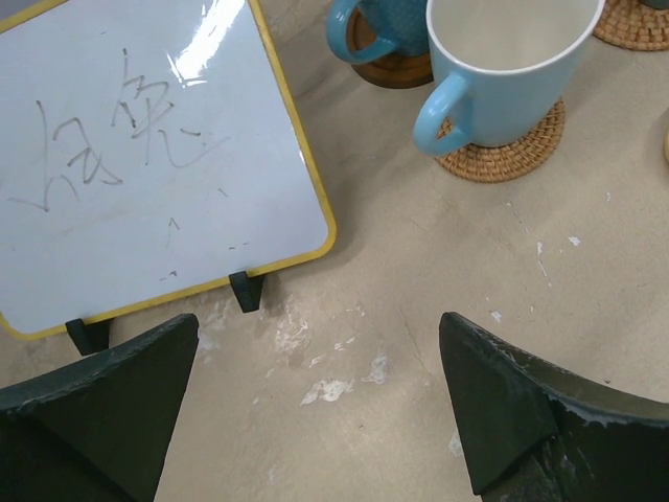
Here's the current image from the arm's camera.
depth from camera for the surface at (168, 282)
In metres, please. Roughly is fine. Around 0.31 m.
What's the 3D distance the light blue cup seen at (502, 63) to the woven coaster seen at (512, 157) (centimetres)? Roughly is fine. Around 7 cm.
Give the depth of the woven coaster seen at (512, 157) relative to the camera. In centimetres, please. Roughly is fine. Around 29 cm.
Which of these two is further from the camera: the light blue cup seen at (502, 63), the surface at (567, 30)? The light blue cup seen at (502, 63).
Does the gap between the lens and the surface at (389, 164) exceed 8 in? Yes.
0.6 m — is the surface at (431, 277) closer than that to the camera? Yes.
